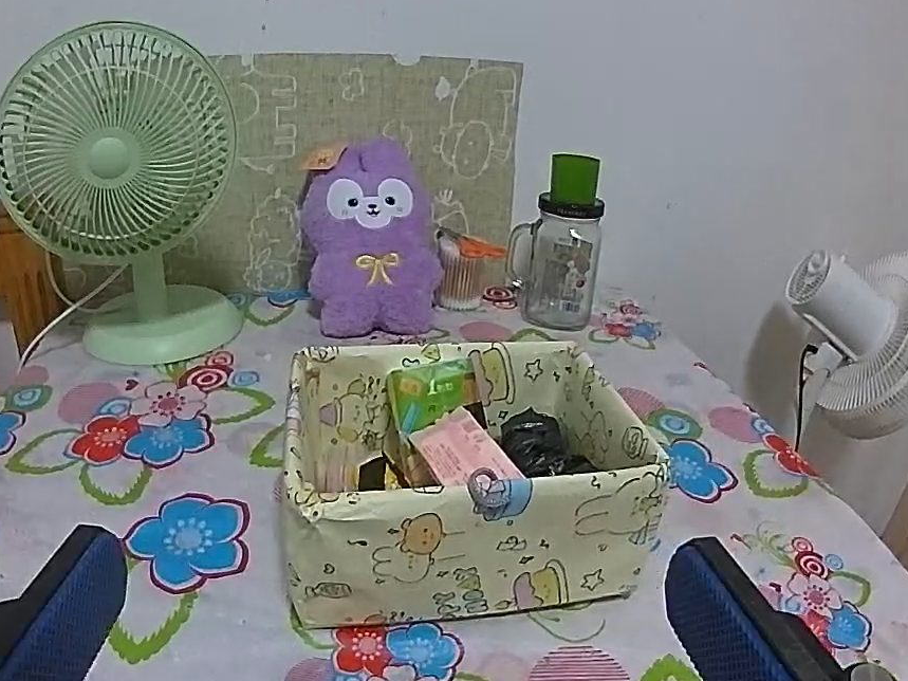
width of the purple plush at pixel (376, 272) in scene ... 0.12 m
the pale yellow cartoon-print fabric box at pixel (553, 539) distance to camera ... 0.32 m
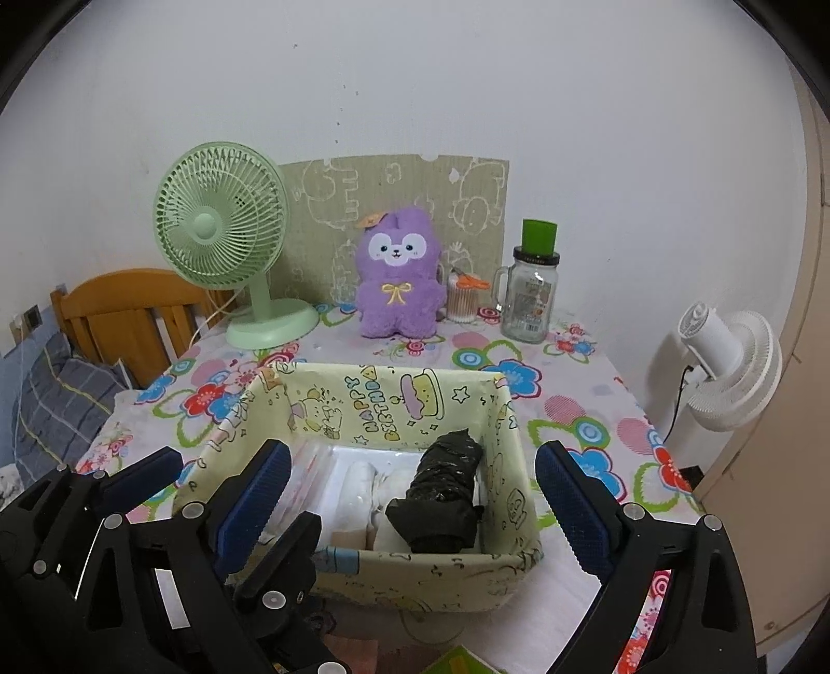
width of the purple plush toy at pixel (402, 293) in scene ... 0.12 m
the purple plush toy at pixel (402, 293) distance to camera ... 0.47 m
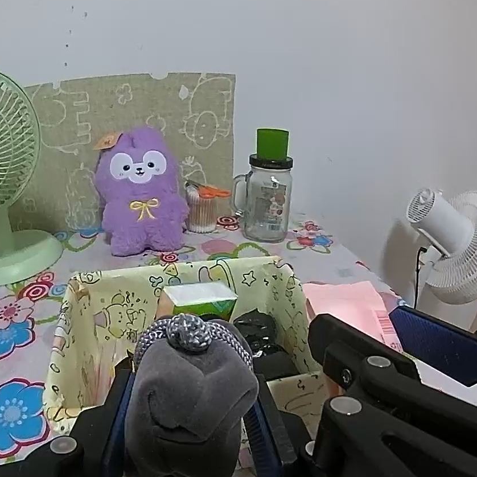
the purple plush toy at pixel (144, 214) distance to camera ... 0.52 m
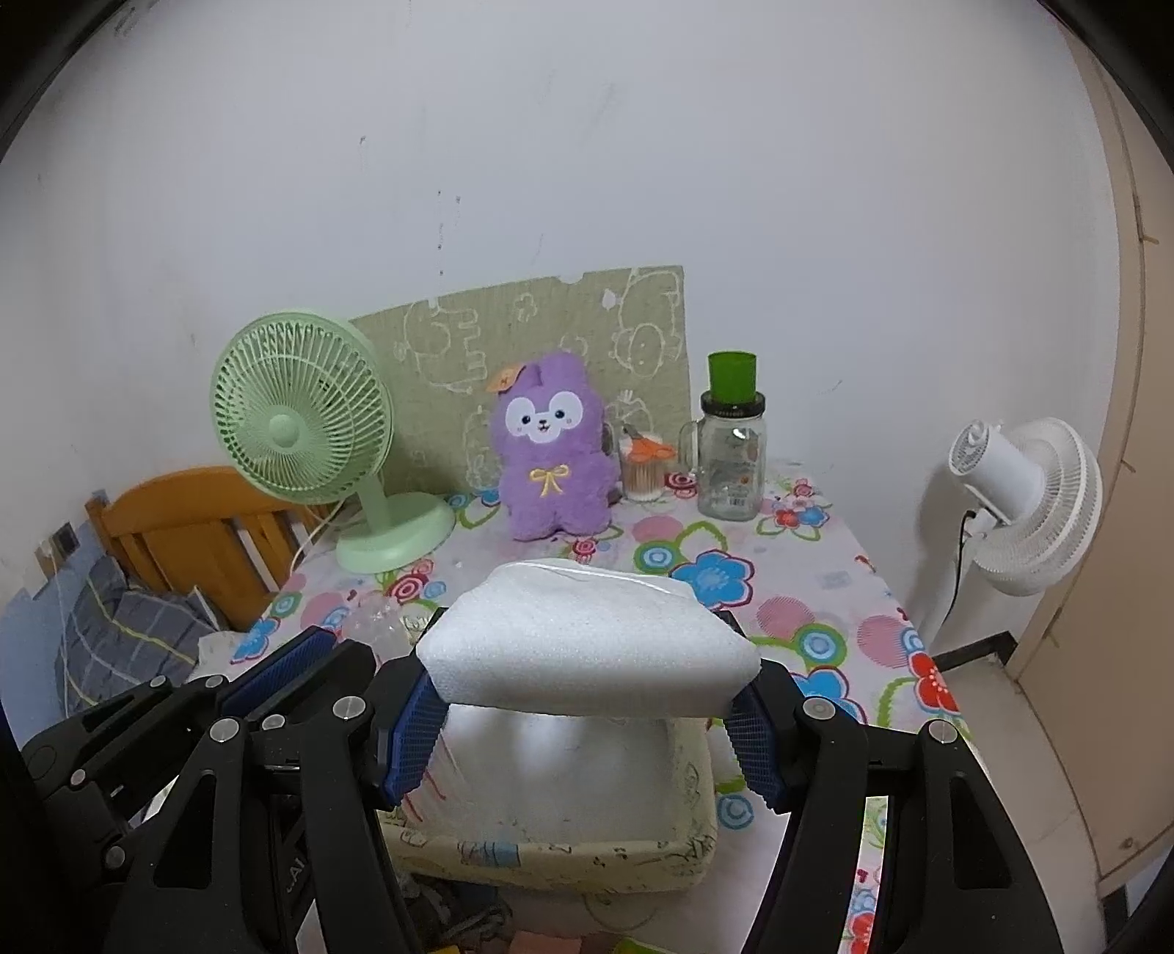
the purple plush at pixel (560, 475) distance to camera ... 0.50 m
